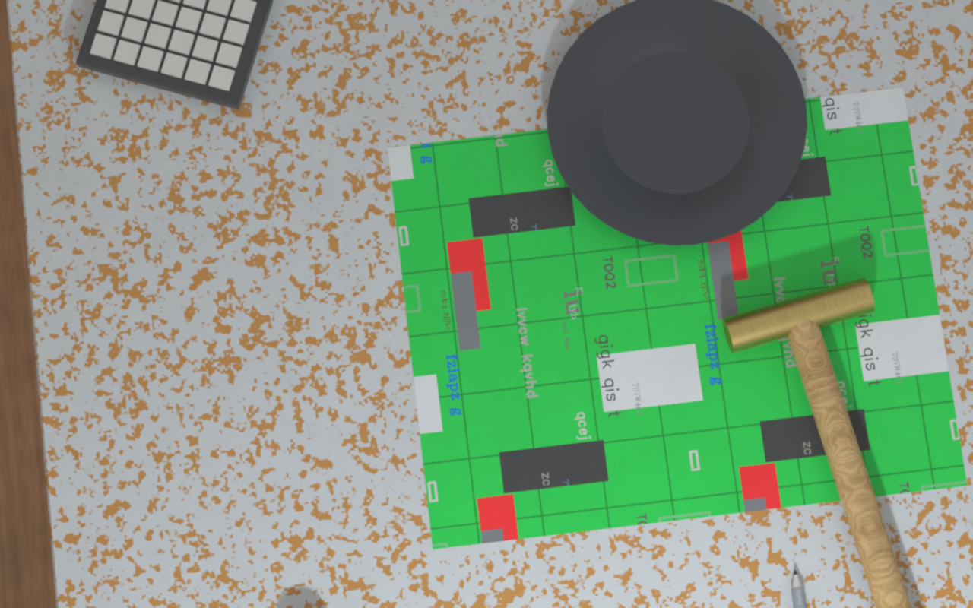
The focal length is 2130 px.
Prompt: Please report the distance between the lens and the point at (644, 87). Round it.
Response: 5 ft.

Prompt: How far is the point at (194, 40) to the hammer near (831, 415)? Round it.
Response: 2 ft.

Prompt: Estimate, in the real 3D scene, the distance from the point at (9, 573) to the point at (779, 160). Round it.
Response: 4 ft.

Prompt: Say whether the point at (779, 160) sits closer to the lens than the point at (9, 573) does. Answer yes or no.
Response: Yes.

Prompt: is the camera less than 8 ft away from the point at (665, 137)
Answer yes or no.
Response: Yes.

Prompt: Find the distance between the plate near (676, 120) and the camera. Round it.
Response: 5 ft.

